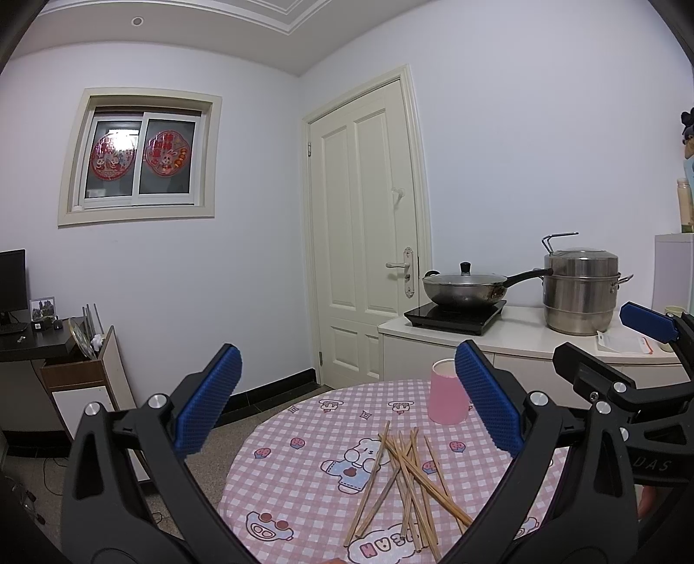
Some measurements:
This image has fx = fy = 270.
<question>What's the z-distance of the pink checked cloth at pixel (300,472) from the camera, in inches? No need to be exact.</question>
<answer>The depth is 12 inches.</answer>
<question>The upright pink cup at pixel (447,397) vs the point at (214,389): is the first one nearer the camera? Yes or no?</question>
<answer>No.</answer>
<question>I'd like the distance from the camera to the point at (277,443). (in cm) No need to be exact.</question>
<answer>It's about 39 centimeters away.</answer>
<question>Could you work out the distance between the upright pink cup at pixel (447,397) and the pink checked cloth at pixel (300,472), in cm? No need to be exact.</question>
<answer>It comes to 28 centimeters.</answer>
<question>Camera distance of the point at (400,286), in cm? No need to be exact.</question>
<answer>140 centimeters.</answer>
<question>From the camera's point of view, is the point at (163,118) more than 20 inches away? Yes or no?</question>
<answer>Yes.</answer>
